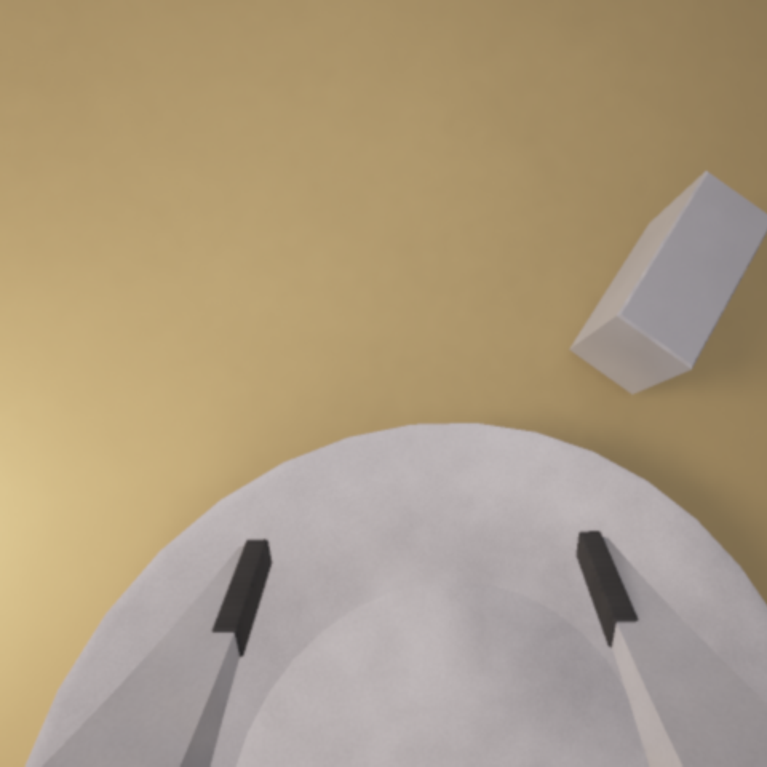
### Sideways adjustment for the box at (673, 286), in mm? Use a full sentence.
For the fingers to line up with the box at (673, 286), the hand should shift 82 millimeters to the right.

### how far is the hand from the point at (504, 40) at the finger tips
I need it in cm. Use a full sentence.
The separation between the fingertips and the point at (504, 40) measures 21.8 centimeters.

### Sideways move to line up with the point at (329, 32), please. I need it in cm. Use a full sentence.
With respect to the gripper tips, the lateral displacement of the point at (329, 32) is 3.5 centimeters to the left.

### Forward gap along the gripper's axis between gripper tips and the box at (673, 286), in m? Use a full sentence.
Moving straight along its axis, the tool tip reaches the level of the box at (673, 286) after 0.074 meters.

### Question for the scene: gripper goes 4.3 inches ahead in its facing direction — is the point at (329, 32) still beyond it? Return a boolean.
true

